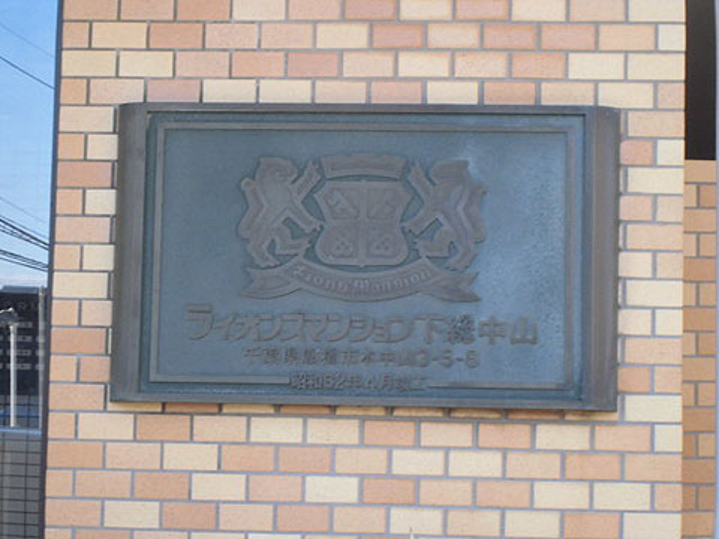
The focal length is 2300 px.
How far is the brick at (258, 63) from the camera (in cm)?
411.4
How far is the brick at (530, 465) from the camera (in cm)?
400.9
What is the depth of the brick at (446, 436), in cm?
406.4
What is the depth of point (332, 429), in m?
4.008
